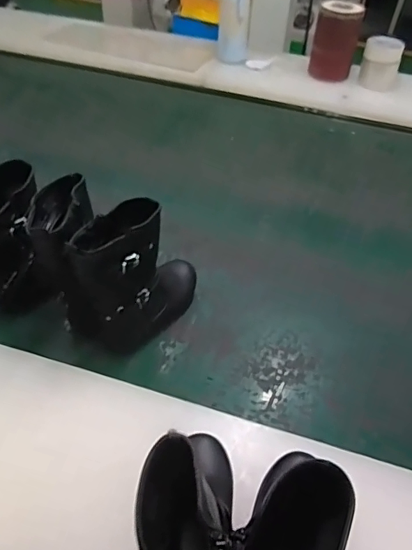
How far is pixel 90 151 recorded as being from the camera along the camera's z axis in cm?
98.0

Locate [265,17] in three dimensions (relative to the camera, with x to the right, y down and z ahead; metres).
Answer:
(0.157, -0.670, 1.286)

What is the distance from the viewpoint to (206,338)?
0.641 meters

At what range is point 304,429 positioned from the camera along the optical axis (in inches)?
21.32

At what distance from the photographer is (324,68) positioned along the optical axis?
45.55 inches

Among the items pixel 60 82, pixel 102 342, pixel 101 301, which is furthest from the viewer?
pixel 60 82

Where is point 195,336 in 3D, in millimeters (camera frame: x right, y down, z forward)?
(-14, 83, 644)

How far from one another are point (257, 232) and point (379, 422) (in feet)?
1.273

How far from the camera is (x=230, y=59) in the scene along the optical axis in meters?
1.229

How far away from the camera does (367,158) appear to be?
1019mm

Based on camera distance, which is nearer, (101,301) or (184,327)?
(101,301)

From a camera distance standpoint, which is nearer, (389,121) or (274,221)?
(274,221)

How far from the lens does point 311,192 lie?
3.013 ft

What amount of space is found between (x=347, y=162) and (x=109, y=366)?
67.4 cm

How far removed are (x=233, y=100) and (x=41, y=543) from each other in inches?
39.61

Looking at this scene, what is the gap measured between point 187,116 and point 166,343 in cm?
66.2

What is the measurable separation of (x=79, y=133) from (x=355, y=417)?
821 mm

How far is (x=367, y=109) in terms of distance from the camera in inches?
44.83

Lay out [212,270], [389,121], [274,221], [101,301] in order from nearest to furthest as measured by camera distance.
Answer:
[101,301] < [212,270] < [274,221] < [389,121]

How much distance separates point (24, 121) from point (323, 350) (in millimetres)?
844

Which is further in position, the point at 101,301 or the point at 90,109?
the point at 90,109

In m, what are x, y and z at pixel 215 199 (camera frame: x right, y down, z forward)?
(0.017, -0.137, 0.883)

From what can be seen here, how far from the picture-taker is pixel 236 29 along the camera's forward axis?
3.890 feet
